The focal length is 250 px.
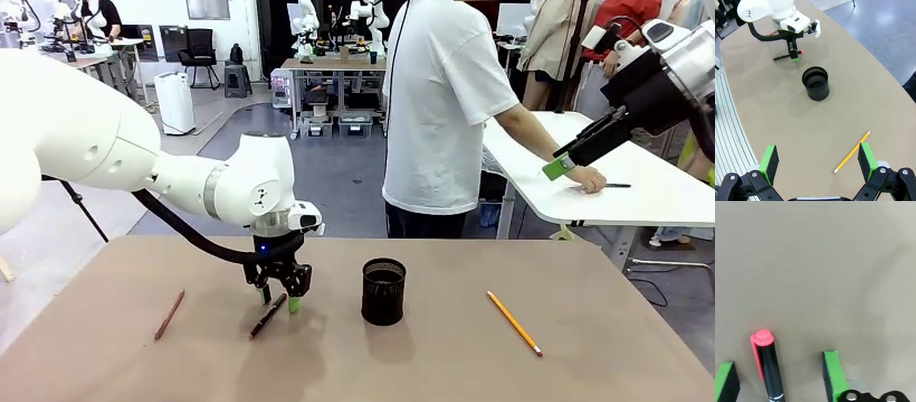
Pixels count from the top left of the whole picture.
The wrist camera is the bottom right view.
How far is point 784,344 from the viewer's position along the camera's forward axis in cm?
14.6

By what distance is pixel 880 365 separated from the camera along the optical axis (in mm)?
167

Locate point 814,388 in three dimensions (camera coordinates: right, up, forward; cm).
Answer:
(0.1, -6.1, 16.6)

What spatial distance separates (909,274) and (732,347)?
0.379ft

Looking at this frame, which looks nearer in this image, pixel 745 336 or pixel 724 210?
pixel 724 210

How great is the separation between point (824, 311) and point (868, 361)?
0.174 ft

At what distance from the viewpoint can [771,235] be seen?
11.7 cm

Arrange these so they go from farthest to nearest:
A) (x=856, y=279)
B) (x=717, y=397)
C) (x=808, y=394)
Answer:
(x=808, y=394), (x=856, y=279), (x=717, y=397)

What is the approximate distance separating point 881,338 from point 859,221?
7.6 cm

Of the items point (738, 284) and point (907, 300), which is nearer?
point (738, 284)

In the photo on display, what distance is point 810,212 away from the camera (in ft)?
0.379

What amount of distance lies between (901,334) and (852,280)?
0.182ft

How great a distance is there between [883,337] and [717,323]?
104 mm

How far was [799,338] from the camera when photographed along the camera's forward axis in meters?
0.146

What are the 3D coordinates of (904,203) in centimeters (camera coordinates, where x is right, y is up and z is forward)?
(5.0, 5.3, 12.1)

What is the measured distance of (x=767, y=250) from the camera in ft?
0.393

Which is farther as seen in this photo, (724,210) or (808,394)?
(808,394)

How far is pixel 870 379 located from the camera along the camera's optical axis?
6.75 inches

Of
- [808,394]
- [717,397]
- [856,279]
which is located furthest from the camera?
[808,394]

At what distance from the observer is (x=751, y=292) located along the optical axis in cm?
12.8

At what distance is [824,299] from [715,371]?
84mm

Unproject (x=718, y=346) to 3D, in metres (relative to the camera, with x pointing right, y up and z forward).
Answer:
(-0.058, -0.027, 0.139)

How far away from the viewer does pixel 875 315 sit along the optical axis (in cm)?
14.8
